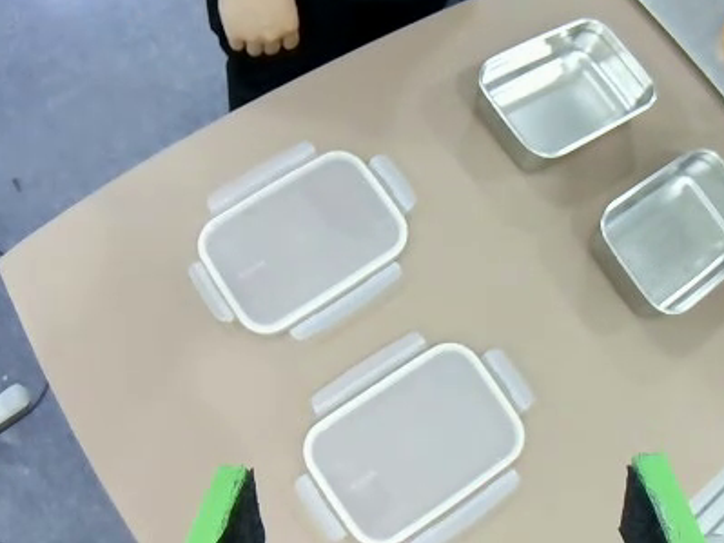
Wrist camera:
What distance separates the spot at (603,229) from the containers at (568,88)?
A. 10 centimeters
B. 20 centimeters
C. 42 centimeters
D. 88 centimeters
B

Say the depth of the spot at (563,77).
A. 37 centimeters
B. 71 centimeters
B

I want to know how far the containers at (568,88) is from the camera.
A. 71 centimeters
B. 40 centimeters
A

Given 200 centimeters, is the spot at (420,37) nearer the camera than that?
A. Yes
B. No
A

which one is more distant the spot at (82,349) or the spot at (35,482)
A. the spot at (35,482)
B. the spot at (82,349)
A

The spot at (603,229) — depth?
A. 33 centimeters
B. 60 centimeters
B

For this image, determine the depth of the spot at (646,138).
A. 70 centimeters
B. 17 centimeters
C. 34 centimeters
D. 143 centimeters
A

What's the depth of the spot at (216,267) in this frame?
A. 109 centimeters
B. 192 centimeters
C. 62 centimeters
C

